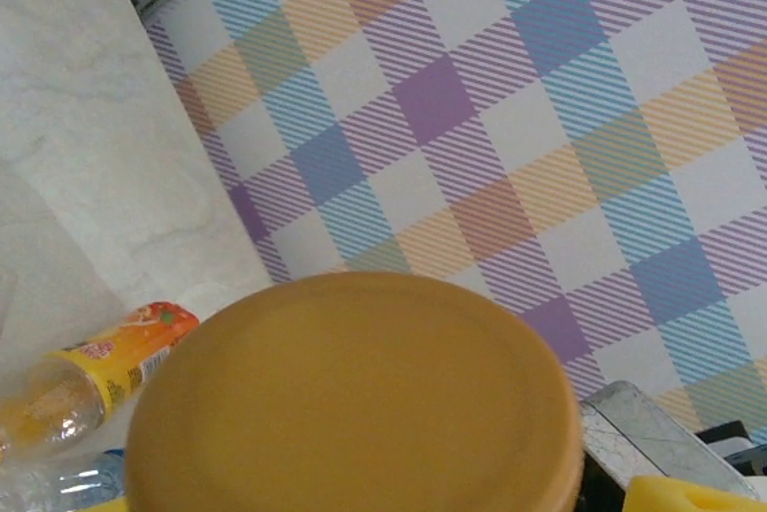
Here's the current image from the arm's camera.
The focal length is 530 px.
Q: Which way should the orange juice bottle seen at (x=82, y=380) slide to get farther from the centre of the photo, left or right?
A: left
Q: One statement says the orange label seen at (x=121, y=356) is right of the image centre; another says it is left. Which should be rejected, the second or the first?
A: the first
Q: Which border of the image, right or left, is nearer to the orange label seen at (x=121, y=356)?
A: left
